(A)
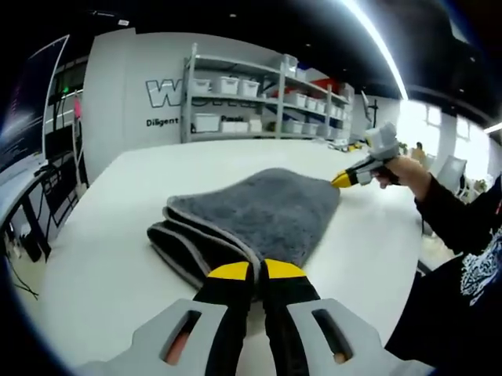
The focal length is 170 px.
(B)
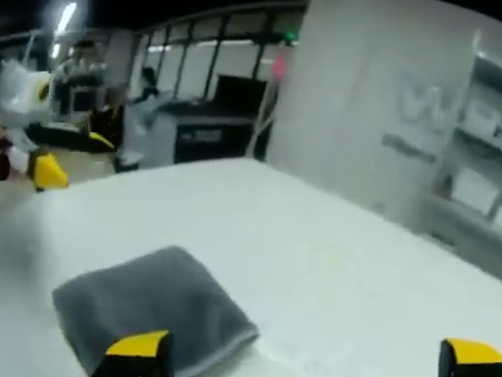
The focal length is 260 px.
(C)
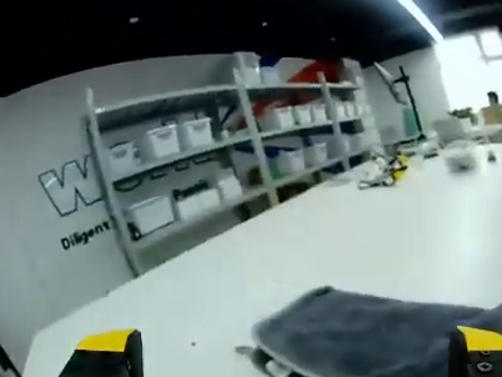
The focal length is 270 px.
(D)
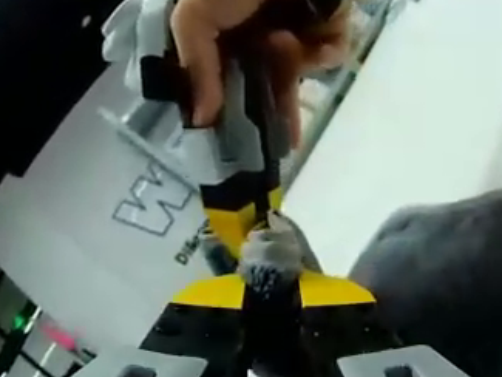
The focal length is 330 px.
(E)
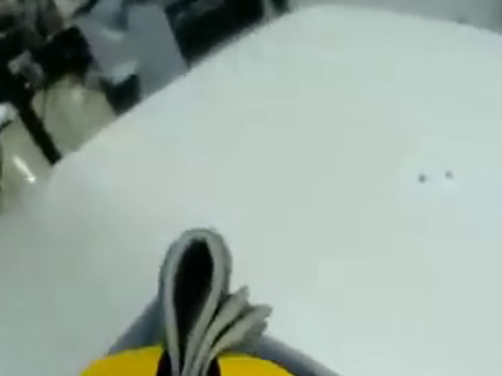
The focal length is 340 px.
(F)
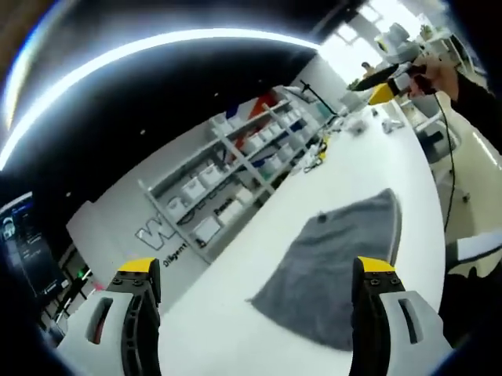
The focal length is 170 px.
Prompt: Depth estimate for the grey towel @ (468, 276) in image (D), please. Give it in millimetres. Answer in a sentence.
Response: Relative to the camera, the grey towel @ (468, 276) in image (D) sits at a depth of 157 millimeters.

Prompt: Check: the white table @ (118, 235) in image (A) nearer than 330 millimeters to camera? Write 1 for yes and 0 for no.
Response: 1

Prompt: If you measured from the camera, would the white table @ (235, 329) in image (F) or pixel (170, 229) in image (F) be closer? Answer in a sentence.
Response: Of pixel (170, 229) in image (F) and the white table @ (235, 329) in image (F), the one nearer the lens is the white table @ (235, 329) in image (F).

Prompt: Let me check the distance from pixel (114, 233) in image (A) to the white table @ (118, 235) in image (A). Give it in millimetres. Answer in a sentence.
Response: A straight line from pixel (114, 233) in image (A) to the white table @ (118, 235) in image (A) would be 13 millimeters long.

